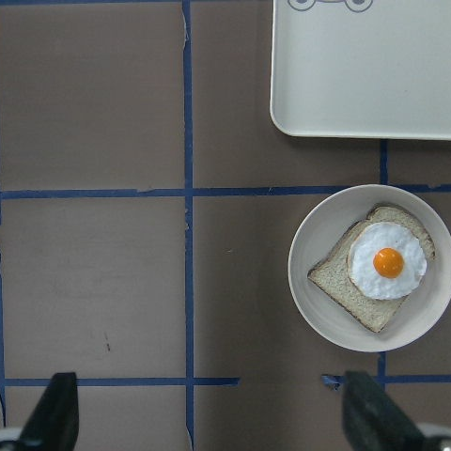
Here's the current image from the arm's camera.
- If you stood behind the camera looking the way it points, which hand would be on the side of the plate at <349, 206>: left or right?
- right
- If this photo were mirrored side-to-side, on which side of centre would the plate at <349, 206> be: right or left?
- left
